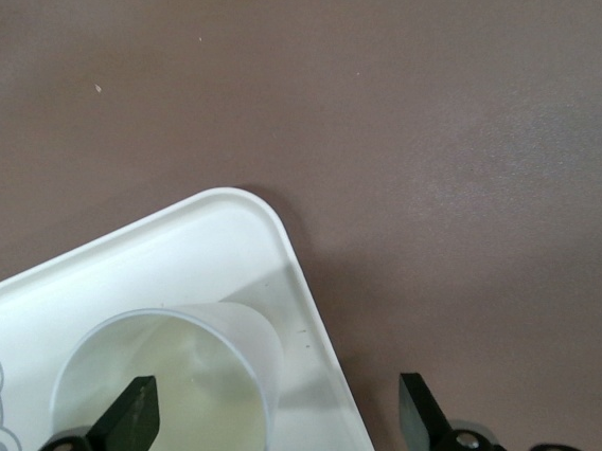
Do you think the spot at pixel (35, 140) or the spot at pixel (511, 402) is closer to the camera?
The spot at pixel (511, 402).
How far apart are the spot at pixel (579, 388) and the spot at pixel (35, 140) in real space, point to point?
31.8 cm.
Checking: how far is the spot at pixel (323, 51) from my camera right now?
21.7 cm.
